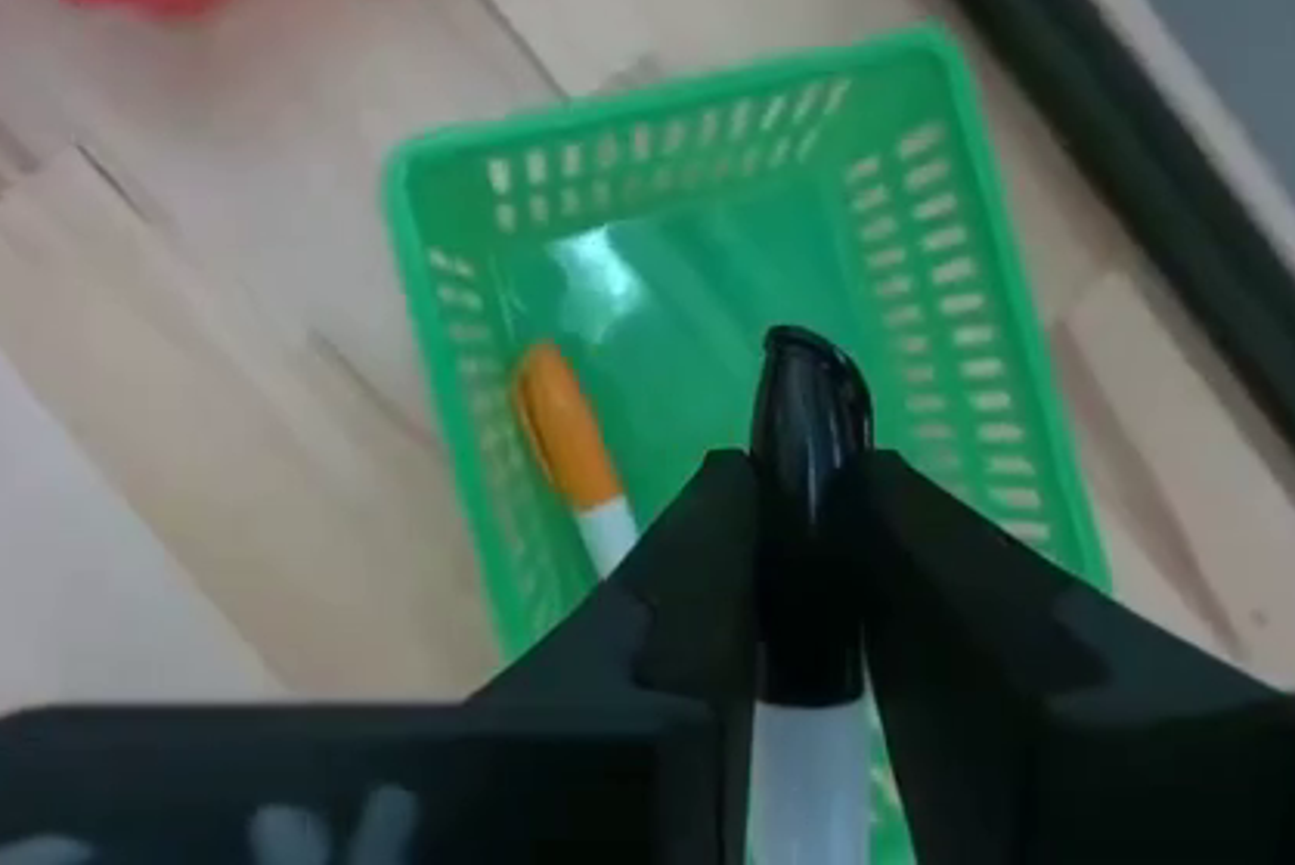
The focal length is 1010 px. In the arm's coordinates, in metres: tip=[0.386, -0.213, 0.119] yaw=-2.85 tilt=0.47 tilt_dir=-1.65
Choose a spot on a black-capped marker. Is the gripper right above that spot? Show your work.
Black-capped marker: pixel (803, 448)
Going straight down, the gripper lands at: (802, 482)
Error right in the picture ≈ -0.002 m
Error up in the picture ≈ 0.005 m
Picture right, in the arm's axes = (cos(yaw), sin(yaw)) = (cos(-2.85), sin(-2.85)) = (-0.958, -0.287)
Picture up, in the arm's axes = (-sin(yaw), cos(yaw)) = (0.287, -0.958)
Move = error right · picture right + error up · picture up = -0.002 · (-0.958, -0.287) + 0.005 · (0.287, -0.958) = (0.003, -0.004) m
New position = tip + move = (0.386, -0.213) + (0.003, -0.004) = (0.389, -0.217) m
Length of the move = √(0.003² + (-0.004)²) = 0.005 m
Lined up (within 0.02 m)? 0.005 < 0.02, so yes
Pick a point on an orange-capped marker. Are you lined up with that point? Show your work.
Orange-capped marker: pixel (565, 438)
Going straight down, the gripper lands at: (802, 482)
Error right in the picture ≈ -0.020 m
Error up in the picture ≈ 0.000 m
Picture right, in the arm's axes = (cos(yaw), sin(yaw)) = (cos(-2.85), sin(-2.85)) = (-0.958, -0.287)
Picture up, in the arm's axes = (-sin(yaw), cos(yaw)) = (0.287, -0.958)
Move = error right · picture right + error up · picture up = -0.020 · (-0.958, -0.287) + 0.000 · (0.287, -0.958) = (0.019, 0.006) m
New position = tip + move = (0.386, -0.213) + (0.019, 0.006) = (0.405, -0.207) m
Length of the move = √(0.019² + 0.006²) = 0.01992 m
Lined up (within 0.02 m)? 0.01992 < 0.02, so yes
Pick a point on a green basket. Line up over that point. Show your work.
Green basket: pixel (955, 280)
Going straight down, the gripper lands at: (802, 482)
Error right in the picture ≈ 0.060 m
Error up in the picture ≈ 0.033 m
Picture right, in the arm's axes = (cos(yaw), sin(yaw)) = (cos(-2.85), sin(-2.85)) = (-0.958, -0.287)
Picture up, in the arm's axes = (-sin(yaw), cos(yaw)) = (0.287, -0.958)
Move = error right · picture right + error up · picture up = 0.060 · (-0.958, -0.287) + 0.033 · (0.287, -0.958) = (-0.048, -0.049) m
New position = tip + move = (0.386, -0.213) + (-0.048, -0.049) = (0.338, -0.262) m
Length of the move = √((-0.048)² + (-0.049)²) = 0.069 m
Lined up to begin with (within 0.02 m)? 0.069 ≥ 0.02, so no
